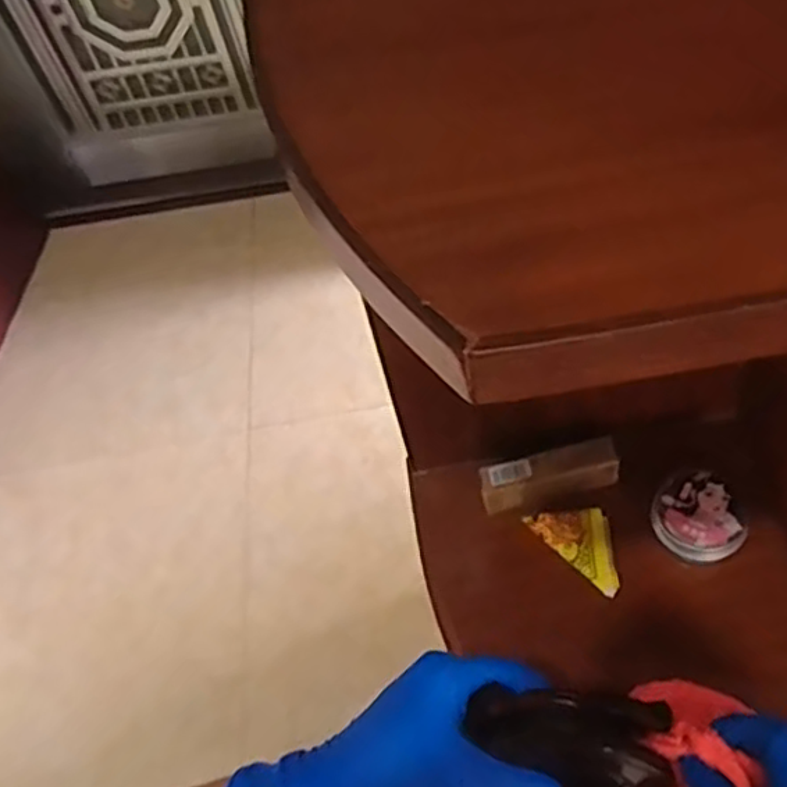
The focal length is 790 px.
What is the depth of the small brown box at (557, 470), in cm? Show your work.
Edge pixels: (480, 495), (619, 460)
Real size ≈ 11.1 cm
Size in the image = √((619 − 480)² + (495 − 460)²) = 143 px
Distance from the camera = focal length × real size / size in the image = 790 × 11.1 / 143 = 61.3 cm
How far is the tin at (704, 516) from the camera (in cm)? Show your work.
Edge pixels: (651, 526), (746, 526)
Real size ≈ 7.2 cm
Size in the image = 746 − 651 = 95 px
Distance from the camera = focal length × real size / size in the image = 790 × 7.2 / 95 = 59.9 cm
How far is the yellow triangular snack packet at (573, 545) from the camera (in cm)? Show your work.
Edge pixels: (524, 516), (615, 596)
Real size ≈ 9.2 cm
Size in the image = √((615 − 524)² + (596 − 516)²) = 121 px
Distance from the camera = focal length × real size / size in the image = 790 × 9.2 / 121 = 60.1 cm
